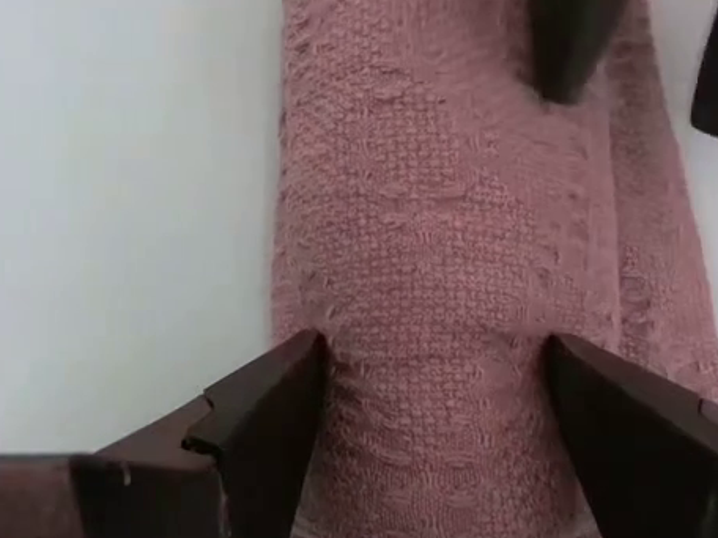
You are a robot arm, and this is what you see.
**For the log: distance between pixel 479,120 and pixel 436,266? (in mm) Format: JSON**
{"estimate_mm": 33}

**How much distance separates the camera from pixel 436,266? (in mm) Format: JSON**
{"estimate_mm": 100}

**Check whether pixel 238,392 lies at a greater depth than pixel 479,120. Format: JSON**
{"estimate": false}

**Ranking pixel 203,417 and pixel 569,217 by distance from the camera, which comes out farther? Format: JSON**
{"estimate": "pixel 569,217"}

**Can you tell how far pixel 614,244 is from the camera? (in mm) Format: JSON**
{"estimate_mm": 119}

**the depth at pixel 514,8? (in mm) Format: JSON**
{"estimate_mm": 110}

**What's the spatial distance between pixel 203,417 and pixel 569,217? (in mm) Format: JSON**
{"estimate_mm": 86}

